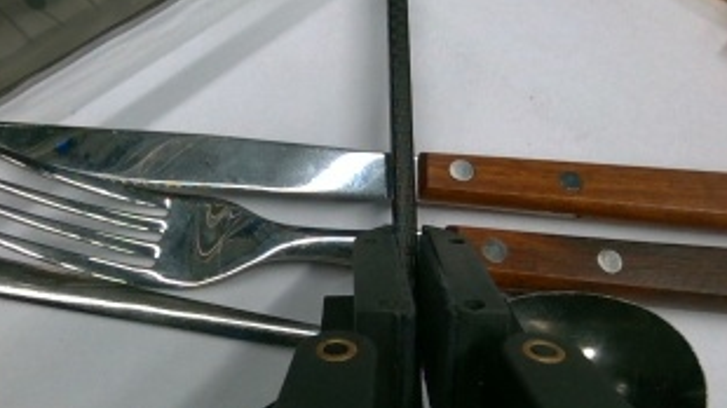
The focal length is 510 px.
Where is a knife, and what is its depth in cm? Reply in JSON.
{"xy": [179, 162], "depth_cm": 12.4}
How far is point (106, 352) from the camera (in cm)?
10.8
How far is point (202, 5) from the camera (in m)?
0.153
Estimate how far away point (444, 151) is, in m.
0.138
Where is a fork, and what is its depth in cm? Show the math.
Location: (202, 240)
Endpoints: (126, 281), (149, 190)
Size in pixels = √((149 - 126)² + (281 - 190)²) = 94 px
Real size ≈ 2.2 cm
Depth = focal length × real size / size in pixels = 510 × 2.2 / 94 = 11.9 cm
